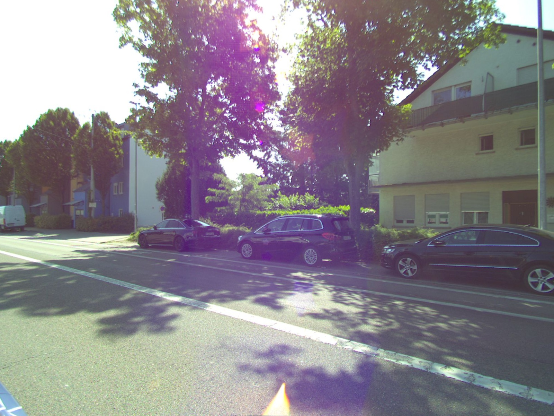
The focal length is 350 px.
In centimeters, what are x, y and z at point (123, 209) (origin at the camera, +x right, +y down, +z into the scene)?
(-1570, 17, 3448)

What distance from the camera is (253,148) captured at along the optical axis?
20298 mm

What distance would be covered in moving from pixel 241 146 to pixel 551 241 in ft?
50.8

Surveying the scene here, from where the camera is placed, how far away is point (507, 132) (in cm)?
1641

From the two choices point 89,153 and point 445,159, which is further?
point 89,153

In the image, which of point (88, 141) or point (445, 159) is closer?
point (445, 159)

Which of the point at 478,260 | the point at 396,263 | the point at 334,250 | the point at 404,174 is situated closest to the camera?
the point at 478,260

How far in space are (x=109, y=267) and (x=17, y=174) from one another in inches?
1767

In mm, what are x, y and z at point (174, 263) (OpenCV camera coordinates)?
(-3362, 1757, 11167)

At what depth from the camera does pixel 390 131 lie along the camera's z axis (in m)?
11.9

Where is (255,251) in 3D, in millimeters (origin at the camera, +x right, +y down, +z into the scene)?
(-800, 1510, 12391)

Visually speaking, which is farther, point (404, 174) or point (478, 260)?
point (404, 174)

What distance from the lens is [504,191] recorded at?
16.4 m

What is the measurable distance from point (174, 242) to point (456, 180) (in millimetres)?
13441

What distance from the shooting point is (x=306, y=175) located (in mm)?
33942

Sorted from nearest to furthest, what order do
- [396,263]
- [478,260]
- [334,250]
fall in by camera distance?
1. [478,260]
2. [396,263]
3. [334,250]

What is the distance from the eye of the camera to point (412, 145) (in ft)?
64.4

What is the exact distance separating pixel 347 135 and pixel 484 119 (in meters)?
7.71

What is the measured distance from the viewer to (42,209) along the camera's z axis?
42.8 m

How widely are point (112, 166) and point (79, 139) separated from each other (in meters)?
4.38

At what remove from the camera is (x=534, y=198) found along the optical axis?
15.6 metres

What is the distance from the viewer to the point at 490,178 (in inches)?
621

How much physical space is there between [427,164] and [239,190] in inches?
478
